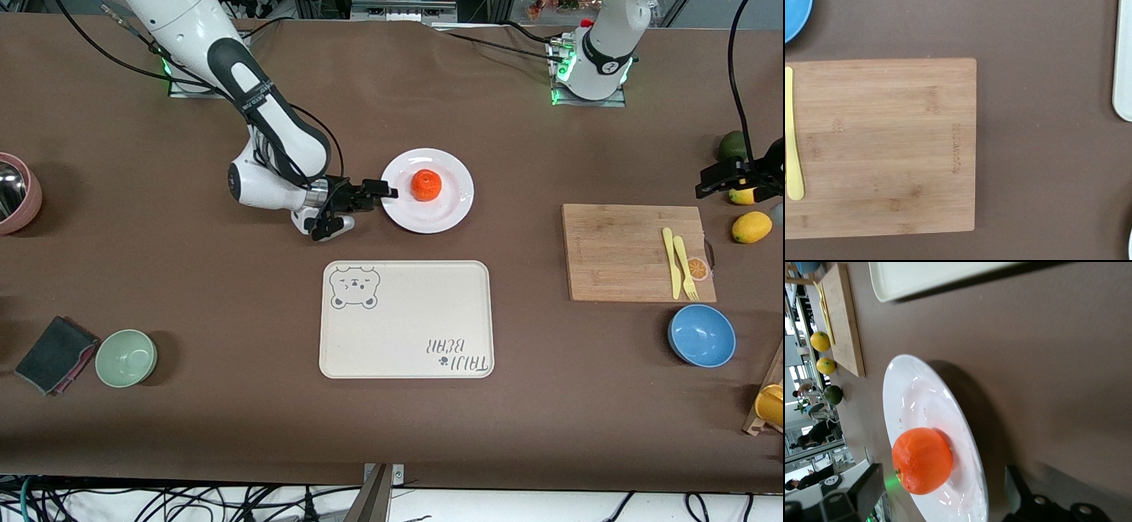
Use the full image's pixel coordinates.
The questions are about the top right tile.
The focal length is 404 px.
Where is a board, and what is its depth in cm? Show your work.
Position in the image: (849, 149)
Edge pixels: (842, 60), (847, 236)
Size in the image = √((847 - 842)² + (236 - 60)²) = 176 px
Actual size ≈ 23.8 cm
Distance = focal length · actual size / size in the image = 404 · 23.8 / 176 = 54.6 cm
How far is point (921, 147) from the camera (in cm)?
53.2
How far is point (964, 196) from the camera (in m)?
0.550
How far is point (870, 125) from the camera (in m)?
0.521
